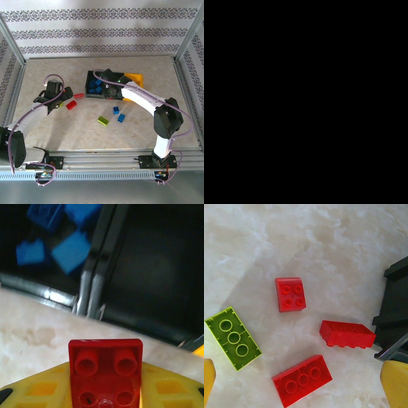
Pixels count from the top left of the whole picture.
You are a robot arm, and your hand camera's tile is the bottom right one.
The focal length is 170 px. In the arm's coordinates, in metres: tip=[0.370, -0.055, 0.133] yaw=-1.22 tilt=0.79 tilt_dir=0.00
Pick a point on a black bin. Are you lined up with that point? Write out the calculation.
Black bin: at (407, 301)
Where the gripper would land if lowered vertically: (265, 360)
Gap right in the image: about 0.172 m
Gap up in the image: about 0.075 m
Image right, in the arm's axes = (cos(yaw), sin(yaw)) = (cos(-1.22), sin(-1.22)) = (0.344, -0.939)
Image up, in the arm's axes = (-sin(yaw), cos(yaw)) = (0.939, 0.344)
Move = gap right * image right + gap up * image up = 0.172 * (0.344, -0.939) + 0.075 * (0.939, 0.344) = (0.130, -0.136) m
New position = tip + move = (0.370, -0.055) + (0.130, -0.136) = (0.500, -0.191) m
Length of the move = sqrt(0.130^2 + (-0.136)^2) = 0.188 m
Lined up (within 0.02 m)? 0.188 >= 0.02, so no
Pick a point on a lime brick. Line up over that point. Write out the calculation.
Lime brick: at (233, 338)
Where the gripper would land if lowered vertically: (265, 360)
Gap right in the image: about -0.039 m
Gap up in the image: about 0.025 m
Image right, in the arm's axes = (cos(yaw), sin(yaw)) = (cos(-1.22), sin(-1.22)) = (0.344, -0.939)
Image up, in the arm's axes = (-sin(yaw), cos(yaw)) = (0.939, 0.344)
Move = gap right * image right + gap up * image up = -0.039 * (0.344, -0.939) + 0.025 * (0.939, 0.344) = (0.010, 0.045) m
New position = tip + move = (0.370, -0.055) + (0.010, 0.045) = (0.380, -0.010) m
Length of the move = sqrt(0.010^2 + 0.045^2) = 0.046 m
Lined up before moving (within 0.02 m)? 0.046 >= 0.02, so no
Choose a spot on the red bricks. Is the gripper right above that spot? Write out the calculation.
Red bricks: at (290, 293)
Where the gripper would land if lowered vertically: (265, 360)
Gap right in the image: about 0.024 m
Gap up in the image: about 0.082 m
Image right, in the arm's axes = (cos(yaw), sin(yaw)) = (cos(-1.22), sin(-1.22)) = (0.344, -0.939)
Image up, in the arm's axes = (-sin(yaw), cos(yaw)) = (0.939, 0.344)
Move = gap right * image right + gap up * image up = 0.024 * (0.344, -0.939) + 0.082 * (0.939, 0.344) = (0.085, 0.006) m
New position = tip + move = (0.370, -0.055) + (0.085, 0.006) = (0.455, -0.049) m
Length of the move = sqrt(0.085^2 + 0.006^2) = 0.085 m
Lined up (within 0.02 m)? 0.085 >= 0.02, so no
